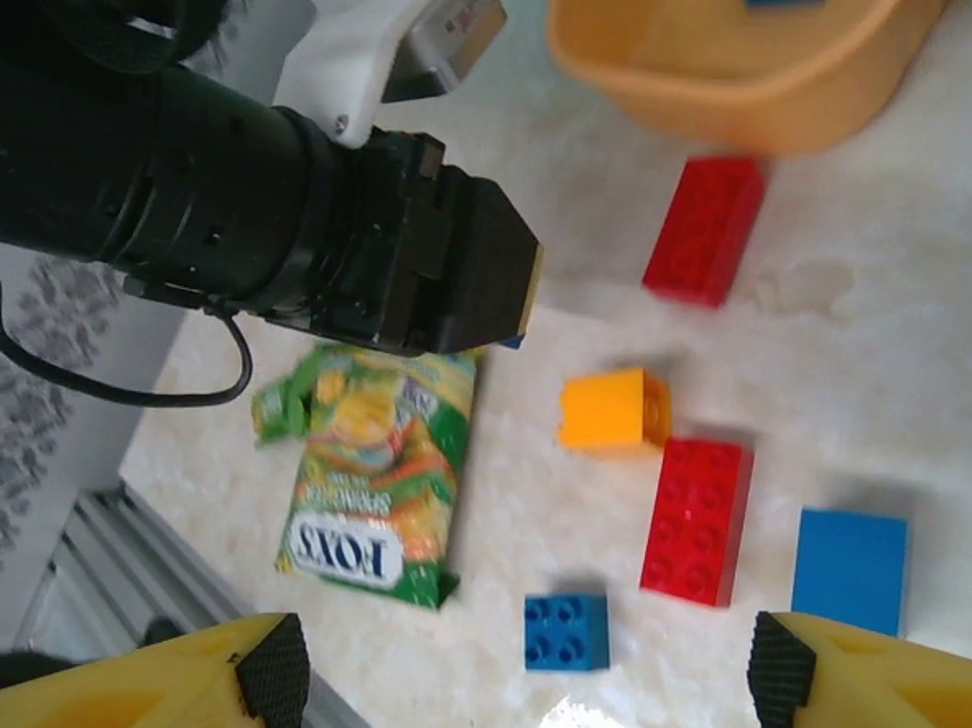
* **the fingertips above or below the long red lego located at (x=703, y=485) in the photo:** below
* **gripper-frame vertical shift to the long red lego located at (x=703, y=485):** down: 2.7 inches
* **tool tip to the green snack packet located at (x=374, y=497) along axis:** 8.7 inches
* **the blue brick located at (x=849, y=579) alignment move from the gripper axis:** right: 4.1 inches; down: 2.7 inches
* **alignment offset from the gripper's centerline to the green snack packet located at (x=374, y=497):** left: 3.2 inches; down: 4.9 inches
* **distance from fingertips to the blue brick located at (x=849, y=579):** 6.1 inches
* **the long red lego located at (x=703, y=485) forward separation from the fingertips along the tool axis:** 5.8 inches
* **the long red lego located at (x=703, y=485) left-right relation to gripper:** right
